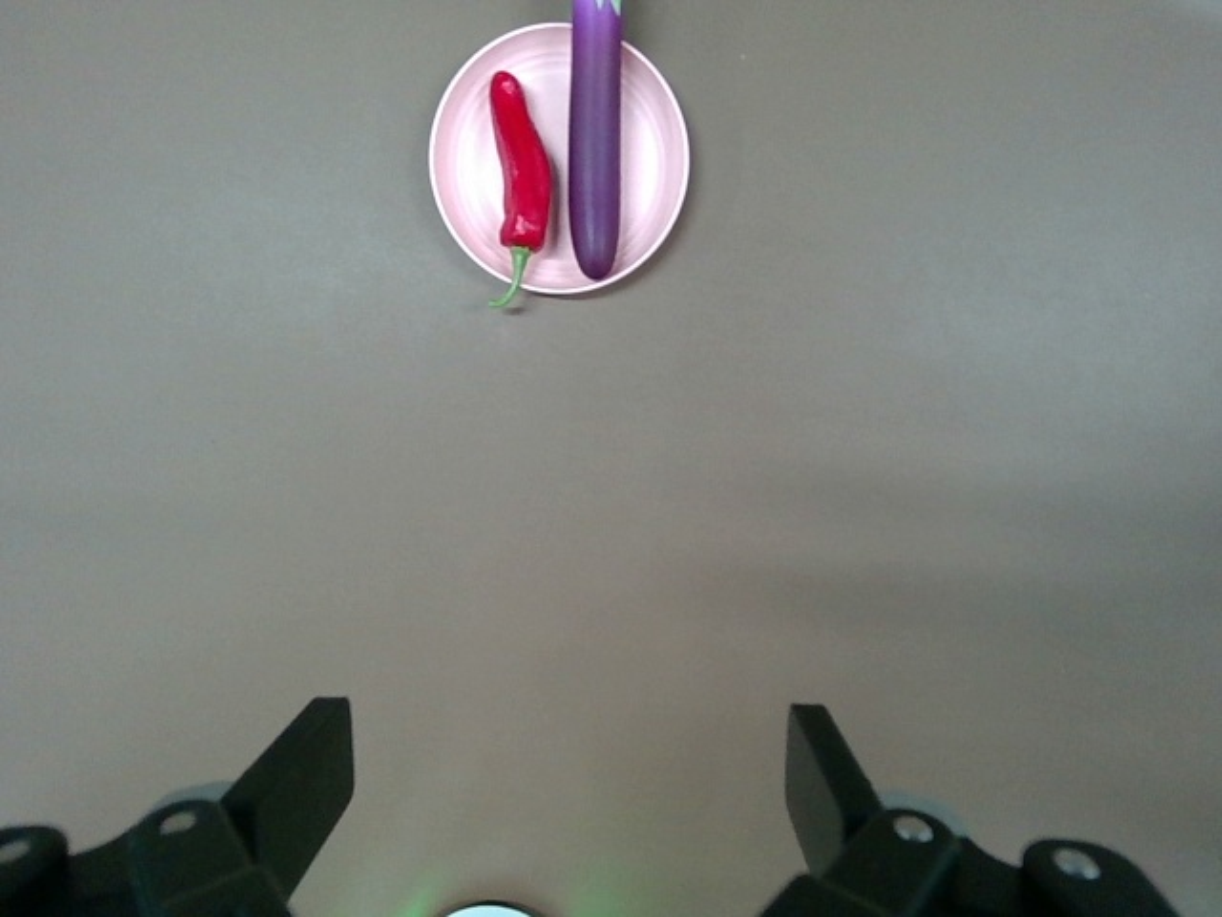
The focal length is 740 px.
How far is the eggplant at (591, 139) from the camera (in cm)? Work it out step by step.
Actual size ≈ 3.6 cm
Edge pixels: (569, 139), (619, 139)
Size in the image = 619 − 569 = 50 px
Distance = focal length × actual size ÷ size in the image = 740 × 3.6 ÷ 50 = 53.3 cm
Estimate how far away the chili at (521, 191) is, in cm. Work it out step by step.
Actual size ≈ 14.7 cm
Edge pixels: (521, 85), (521, 285)
Size in the image = 285 − 85 = 200 px
Distance = focal length × actual size ÷ size in the image = 740 × 14.7 ÷ 200 = 54.4 cm
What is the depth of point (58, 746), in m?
0.661
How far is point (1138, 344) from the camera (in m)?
0.605
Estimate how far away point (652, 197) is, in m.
0.578
